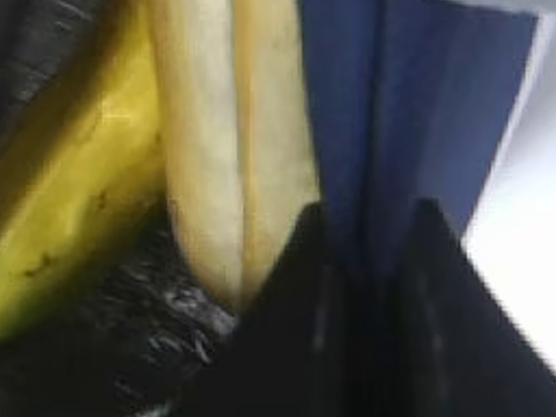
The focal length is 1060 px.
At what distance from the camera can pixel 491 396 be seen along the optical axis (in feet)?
0.27

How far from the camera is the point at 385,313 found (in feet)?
0.35

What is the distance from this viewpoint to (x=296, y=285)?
99 millimetres

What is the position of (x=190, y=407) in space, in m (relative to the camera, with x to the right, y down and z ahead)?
(-0.006, 0.014, 0.083)

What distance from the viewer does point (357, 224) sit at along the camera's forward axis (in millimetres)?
108

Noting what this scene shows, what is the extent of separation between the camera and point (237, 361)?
0.290 ft

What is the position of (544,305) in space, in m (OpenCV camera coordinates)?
(0.078, 0.028, 0.314)

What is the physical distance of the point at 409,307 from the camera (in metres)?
0.10

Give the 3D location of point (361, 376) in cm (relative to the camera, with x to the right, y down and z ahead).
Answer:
(0.8, 1.6, 10.6)

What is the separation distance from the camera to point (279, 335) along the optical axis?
0.09 metres

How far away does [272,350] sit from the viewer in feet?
0.29

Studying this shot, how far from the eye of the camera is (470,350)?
0.09 m
